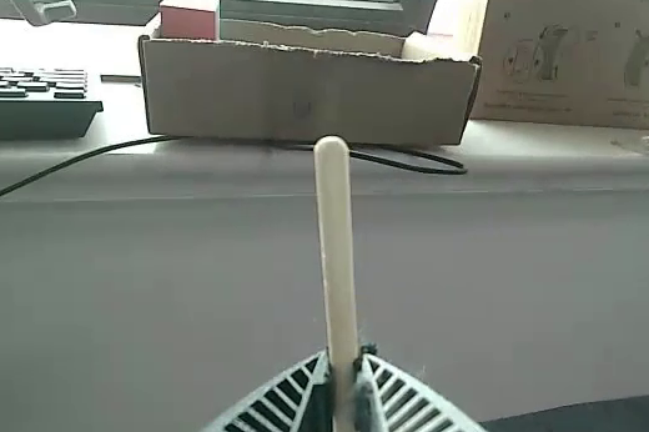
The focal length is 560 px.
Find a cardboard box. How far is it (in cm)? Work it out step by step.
Position in the image: (305, 88)
Edge pixels: (142, 74), (473, 92)
Apparent size = sqrt((473 - 142)^2 + (92 - 74)^2) = 331 px
True size: about 17.1 cm
Distance from the camera = focal length * true size / apparent size = 560 * 17.1 / 331 = 28.9 cm
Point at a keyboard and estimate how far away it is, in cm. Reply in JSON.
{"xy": [16, 101], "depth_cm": 26.8}
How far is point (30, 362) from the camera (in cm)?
37.8
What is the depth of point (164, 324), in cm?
39.1
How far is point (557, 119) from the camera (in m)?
0.409
